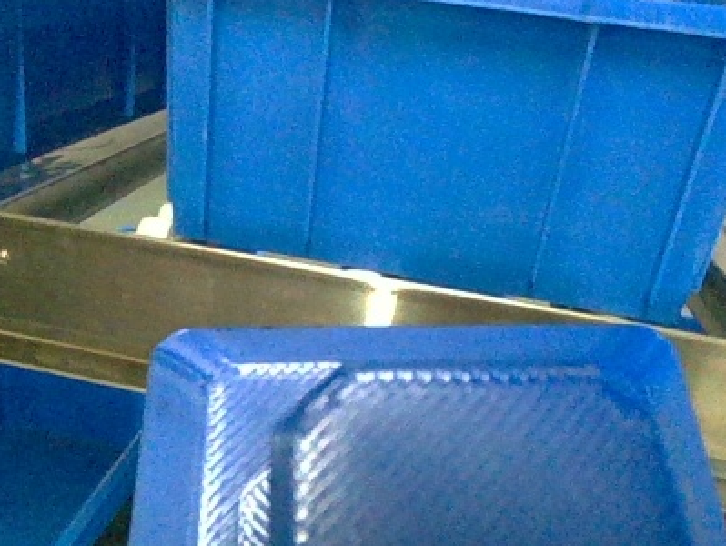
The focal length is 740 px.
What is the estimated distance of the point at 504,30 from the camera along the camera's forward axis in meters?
0.375

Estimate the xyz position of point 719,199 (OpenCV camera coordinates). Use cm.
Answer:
(18.7, -3.8, 39.9)

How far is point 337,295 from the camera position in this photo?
38.6cm

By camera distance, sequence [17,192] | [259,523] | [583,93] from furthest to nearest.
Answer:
[17,192] > [583,93] > [259,523]

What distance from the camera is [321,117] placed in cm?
40.5

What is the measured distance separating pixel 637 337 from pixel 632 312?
0.372 m

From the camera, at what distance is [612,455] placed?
7.1cm

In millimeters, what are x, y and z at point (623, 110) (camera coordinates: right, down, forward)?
(131, -82, 384)

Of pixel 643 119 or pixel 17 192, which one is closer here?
pixel 643 119

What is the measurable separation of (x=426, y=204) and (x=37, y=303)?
23.4cm

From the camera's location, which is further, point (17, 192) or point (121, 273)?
point (17, 192)

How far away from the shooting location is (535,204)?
1.344 feet

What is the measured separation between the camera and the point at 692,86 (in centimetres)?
37.6

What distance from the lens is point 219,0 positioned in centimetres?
39.2

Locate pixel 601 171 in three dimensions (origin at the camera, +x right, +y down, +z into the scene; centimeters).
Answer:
(12.5, -5.3, 39.8)

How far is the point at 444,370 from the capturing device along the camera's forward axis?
8.0 centimetres

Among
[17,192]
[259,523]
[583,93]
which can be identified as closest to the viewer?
[259,523]

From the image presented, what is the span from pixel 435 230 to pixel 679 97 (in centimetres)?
14.0

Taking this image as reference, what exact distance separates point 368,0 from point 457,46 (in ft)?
0.167

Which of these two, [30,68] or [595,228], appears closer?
[595,228]

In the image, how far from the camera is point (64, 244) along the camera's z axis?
1.325 feet

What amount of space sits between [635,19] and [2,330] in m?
0.384

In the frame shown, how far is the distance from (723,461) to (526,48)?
238 mm
